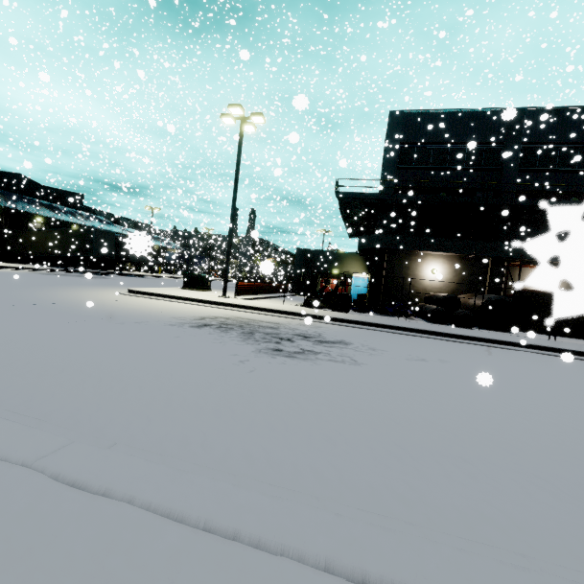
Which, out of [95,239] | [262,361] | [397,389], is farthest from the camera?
[95,239]

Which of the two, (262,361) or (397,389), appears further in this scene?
(262,361)

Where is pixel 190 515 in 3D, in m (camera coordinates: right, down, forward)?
(-0.55, 1.20, 1.65)

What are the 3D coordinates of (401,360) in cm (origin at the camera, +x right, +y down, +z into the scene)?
(263, 165, 744)

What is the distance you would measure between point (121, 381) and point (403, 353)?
679 centimetres

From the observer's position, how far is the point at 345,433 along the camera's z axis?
3375 mm

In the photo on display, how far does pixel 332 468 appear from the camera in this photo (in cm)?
273

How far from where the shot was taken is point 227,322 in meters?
10.1

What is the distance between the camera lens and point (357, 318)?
44.4 feet

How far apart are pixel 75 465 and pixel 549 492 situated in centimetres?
377

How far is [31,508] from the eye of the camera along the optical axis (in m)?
1.62

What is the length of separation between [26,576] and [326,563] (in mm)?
1286

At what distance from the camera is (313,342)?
834 cm

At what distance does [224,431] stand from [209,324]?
21.3 feet

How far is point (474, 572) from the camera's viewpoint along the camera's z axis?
1502 millimetres

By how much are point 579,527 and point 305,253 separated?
31291 millimetres

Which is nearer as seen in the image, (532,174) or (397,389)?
(397,389)

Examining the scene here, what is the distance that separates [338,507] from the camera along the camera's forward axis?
7.01ft

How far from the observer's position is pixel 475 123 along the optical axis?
2196cm

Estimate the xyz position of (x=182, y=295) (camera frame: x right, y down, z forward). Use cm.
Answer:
(-532, 20, 1484)

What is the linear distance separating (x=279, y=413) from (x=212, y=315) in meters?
8.40

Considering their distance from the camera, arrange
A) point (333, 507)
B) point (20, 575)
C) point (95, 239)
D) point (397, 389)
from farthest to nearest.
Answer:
point (95, 239)
point (397, 389)
point (333, 507)
point (20, 575)
